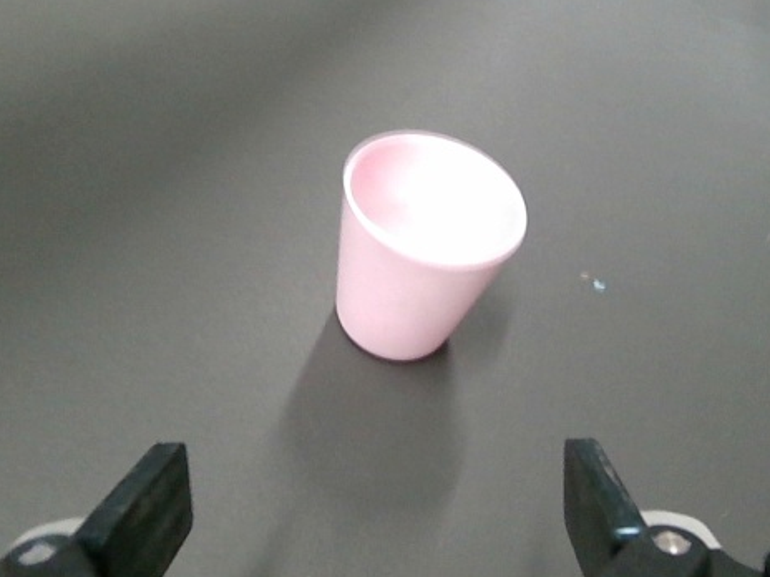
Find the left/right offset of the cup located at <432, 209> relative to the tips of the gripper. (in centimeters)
right by 1.5

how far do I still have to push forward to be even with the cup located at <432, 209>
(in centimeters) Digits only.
13.5

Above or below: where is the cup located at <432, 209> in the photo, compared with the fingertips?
above

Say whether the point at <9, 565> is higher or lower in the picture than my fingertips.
lower

